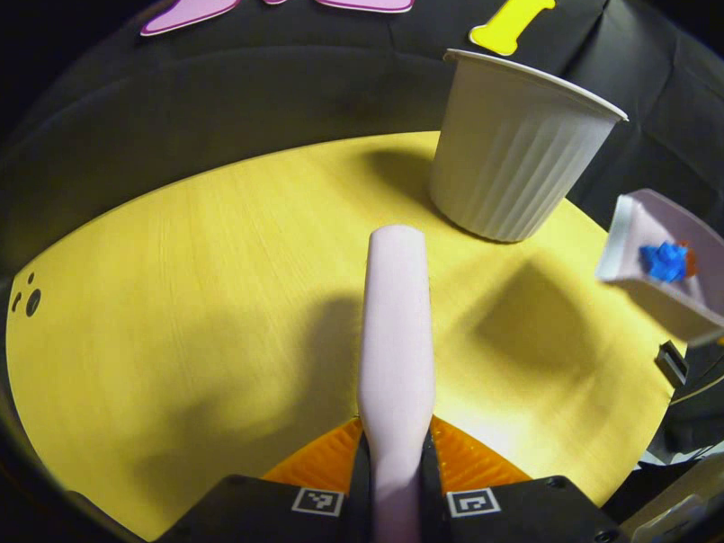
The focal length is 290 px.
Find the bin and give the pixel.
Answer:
(510, 153)

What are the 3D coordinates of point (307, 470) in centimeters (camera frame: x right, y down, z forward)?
(-2.3, 8.2, 8.1)

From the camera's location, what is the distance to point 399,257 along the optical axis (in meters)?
0.148

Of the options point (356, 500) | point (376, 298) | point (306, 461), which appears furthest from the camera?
point (376, 298)

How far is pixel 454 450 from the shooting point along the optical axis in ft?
0.298

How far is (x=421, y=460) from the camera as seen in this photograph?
0.090 metres

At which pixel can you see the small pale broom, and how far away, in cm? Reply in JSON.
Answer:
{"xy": [394, 319], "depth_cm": 12.6}

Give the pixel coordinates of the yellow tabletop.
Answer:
(177, 301)

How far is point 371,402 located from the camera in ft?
0.345

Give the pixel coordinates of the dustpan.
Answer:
(703,297)

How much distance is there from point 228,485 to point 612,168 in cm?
73.1

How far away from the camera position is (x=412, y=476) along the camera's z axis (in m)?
0.084

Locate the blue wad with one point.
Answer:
[663, 261]

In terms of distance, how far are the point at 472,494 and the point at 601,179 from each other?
0.674 meters

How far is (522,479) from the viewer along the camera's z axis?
0.206ft

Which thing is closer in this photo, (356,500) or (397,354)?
(356,500)

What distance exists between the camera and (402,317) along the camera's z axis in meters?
0.126

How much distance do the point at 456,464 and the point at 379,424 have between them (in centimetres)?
3.6

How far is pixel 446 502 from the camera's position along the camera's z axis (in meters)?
0.056

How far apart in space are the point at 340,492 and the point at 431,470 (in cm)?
3.6

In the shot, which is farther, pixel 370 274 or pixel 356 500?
pixel 370 274

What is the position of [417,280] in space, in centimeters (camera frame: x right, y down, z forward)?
(2.8, 0.5, 14.1)
